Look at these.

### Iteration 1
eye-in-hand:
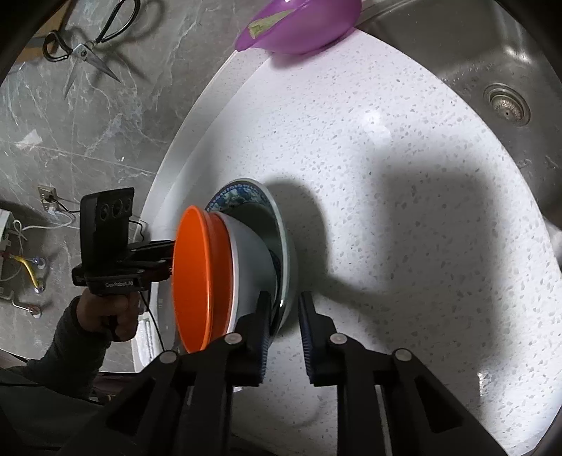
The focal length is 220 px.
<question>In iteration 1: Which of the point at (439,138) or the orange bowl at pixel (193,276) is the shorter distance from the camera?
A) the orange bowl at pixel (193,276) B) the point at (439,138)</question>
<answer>B</answer>

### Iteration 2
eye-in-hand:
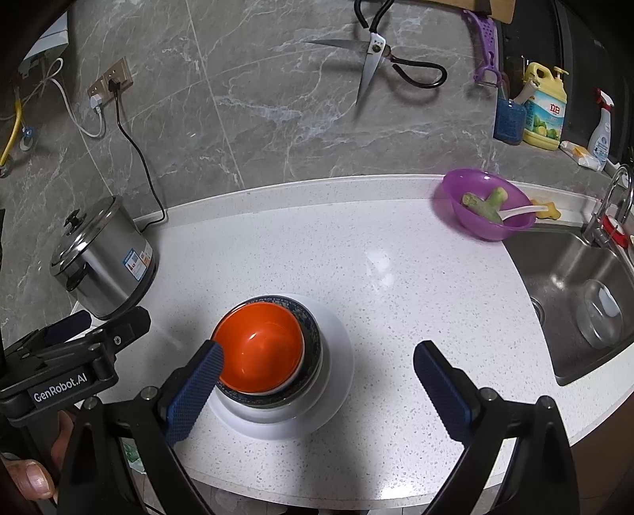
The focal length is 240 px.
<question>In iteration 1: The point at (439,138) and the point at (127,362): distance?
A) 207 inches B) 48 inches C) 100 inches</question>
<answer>B</answer>
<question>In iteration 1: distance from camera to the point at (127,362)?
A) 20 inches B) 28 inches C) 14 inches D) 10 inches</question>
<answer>B</answer>
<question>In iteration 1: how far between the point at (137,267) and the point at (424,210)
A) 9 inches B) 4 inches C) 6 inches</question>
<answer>A</answer>
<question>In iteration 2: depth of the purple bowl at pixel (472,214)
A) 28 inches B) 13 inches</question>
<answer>B</answer>
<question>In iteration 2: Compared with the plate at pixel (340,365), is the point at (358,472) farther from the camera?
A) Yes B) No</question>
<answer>B</answer>
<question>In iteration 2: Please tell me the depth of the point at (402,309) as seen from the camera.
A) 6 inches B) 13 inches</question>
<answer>B</answer>
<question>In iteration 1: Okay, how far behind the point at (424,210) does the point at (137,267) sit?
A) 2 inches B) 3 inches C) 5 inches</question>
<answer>B</answer>
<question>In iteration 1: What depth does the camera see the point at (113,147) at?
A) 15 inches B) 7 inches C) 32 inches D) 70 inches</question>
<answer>A</answer>
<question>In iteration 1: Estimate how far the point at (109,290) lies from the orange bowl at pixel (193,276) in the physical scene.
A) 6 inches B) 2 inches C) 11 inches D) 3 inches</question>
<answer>D</answer>
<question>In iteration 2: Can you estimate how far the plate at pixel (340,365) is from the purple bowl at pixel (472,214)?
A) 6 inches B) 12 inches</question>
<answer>B</answer>
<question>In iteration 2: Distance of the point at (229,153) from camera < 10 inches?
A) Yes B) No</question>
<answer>B</answer>
